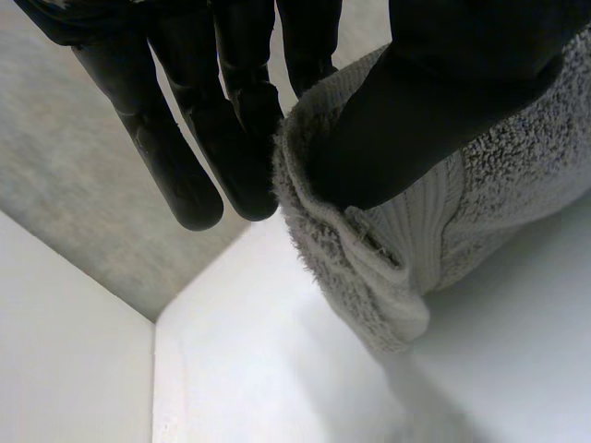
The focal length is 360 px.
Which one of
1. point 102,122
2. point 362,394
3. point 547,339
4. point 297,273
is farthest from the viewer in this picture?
point 102,122

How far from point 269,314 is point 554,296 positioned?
0.329 metres

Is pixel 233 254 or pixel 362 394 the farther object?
pixel 233 254

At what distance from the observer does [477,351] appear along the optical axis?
26.5 centimetres

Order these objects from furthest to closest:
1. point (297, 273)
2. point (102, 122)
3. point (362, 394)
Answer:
point (102, 122) → point (297, 273) → point (362, 394)

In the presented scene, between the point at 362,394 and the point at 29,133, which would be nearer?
the point at 362,394

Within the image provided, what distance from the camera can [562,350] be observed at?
22.9cm

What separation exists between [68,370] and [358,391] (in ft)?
1.228

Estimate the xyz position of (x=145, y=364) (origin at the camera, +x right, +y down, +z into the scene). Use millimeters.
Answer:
(-253, 234, 604)

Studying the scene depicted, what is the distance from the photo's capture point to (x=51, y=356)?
0.451m

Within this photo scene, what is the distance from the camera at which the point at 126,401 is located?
49.3cm

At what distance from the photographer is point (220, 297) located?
629mm

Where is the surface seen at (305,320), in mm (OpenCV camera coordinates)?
(10, 114, 428)

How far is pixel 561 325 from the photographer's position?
0.239 metres

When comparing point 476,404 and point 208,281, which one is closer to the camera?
point 476,404

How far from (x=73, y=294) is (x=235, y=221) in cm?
32.4

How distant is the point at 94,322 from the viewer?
1.922ft

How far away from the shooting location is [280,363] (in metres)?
0.405

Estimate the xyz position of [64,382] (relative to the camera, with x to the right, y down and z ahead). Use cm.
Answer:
(-28.2, 19.2, 43.6)

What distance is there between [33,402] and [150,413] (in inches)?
6.51

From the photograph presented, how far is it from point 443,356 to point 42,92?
71.1cm

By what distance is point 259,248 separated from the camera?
67.2 centimetres

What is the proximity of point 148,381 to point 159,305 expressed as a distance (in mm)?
218
